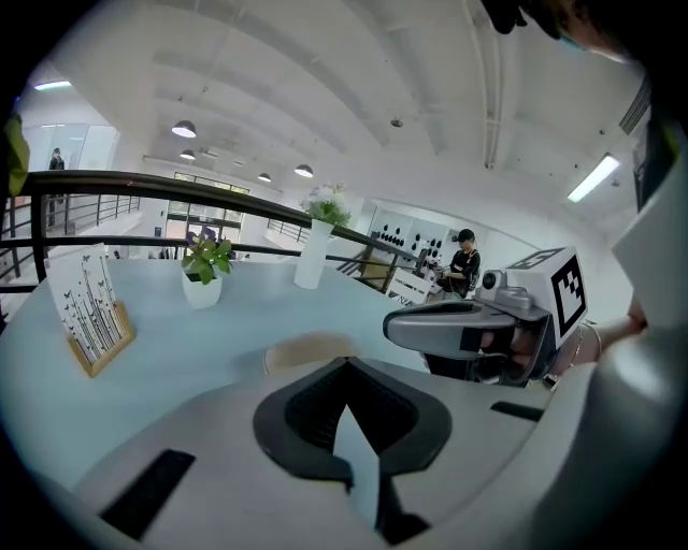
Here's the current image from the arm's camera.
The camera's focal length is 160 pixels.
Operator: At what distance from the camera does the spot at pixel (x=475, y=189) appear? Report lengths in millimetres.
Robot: Approximately 2467 millimetres.
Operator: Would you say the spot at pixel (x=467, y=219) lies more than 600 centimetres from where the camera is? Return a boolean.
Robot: false
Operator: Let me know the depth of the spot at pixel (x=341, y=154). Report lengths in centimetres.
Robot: Around 402.2 centimetres.
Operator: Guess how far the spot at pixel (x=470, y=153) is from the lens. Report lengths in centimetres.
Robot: It's about 225.5 centimetres away.
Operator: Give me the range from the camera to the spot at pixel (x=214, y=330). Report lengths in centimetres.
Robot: Close to 23.4 centimetres.
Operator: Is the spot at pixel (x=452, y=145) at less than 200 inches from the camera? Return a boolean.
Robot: true
